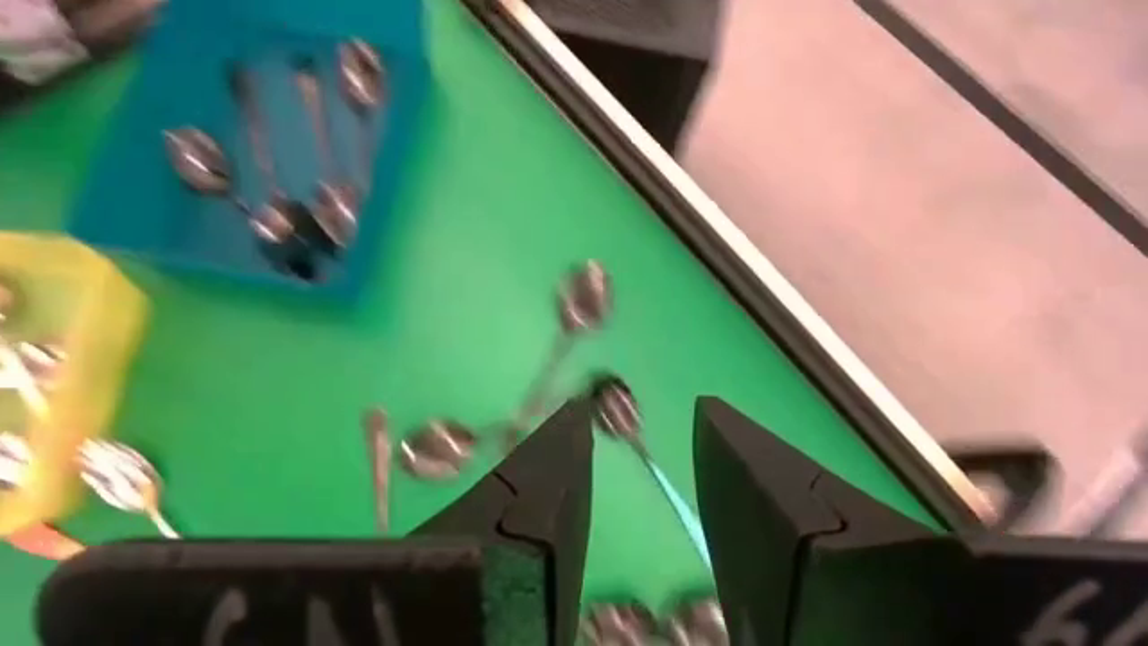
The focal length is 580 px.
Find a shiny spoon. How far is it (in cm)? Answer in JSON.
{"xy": [628, 618], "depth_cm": 40.5}
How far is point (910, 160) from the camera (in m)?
1.44
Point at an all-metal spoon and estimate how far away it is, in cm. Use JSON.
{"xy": [117, 472], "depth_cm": 38.9}
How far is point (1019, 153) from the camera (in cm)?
146.1
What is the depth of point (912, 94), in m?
1.49
